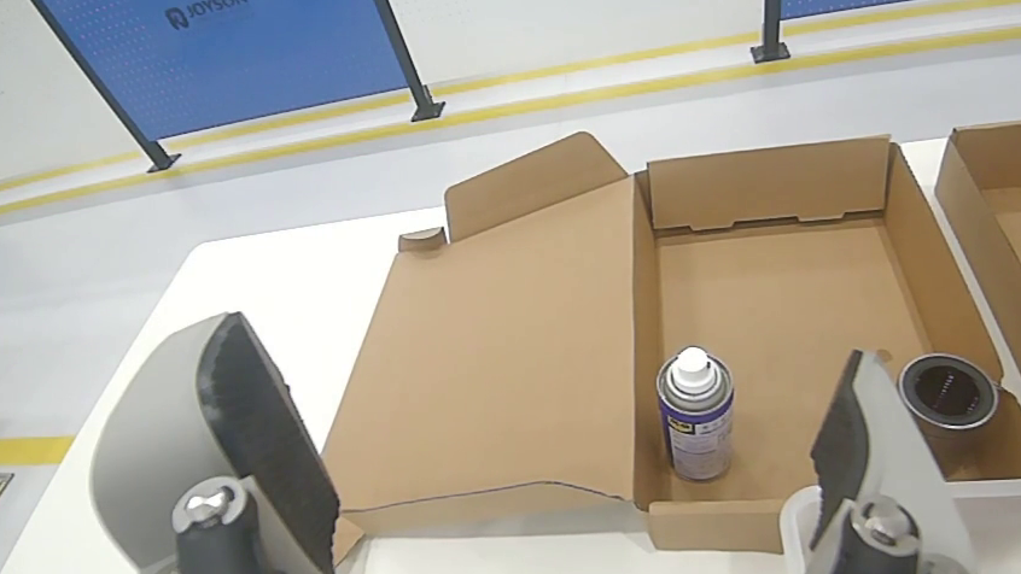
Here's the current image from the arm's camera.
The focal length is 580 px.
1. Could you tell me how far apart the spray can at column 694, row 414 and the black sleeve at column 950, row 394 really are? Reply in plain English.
The Euclidean distance from the spray can at column 694, row 414 to the black sleeve at column 950, row 394 measures 0.152 metres.
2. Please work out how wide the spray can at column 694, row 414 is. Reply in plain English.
The span of the spray can at column 694, row 414 from edge to edge is 0.041 metres.
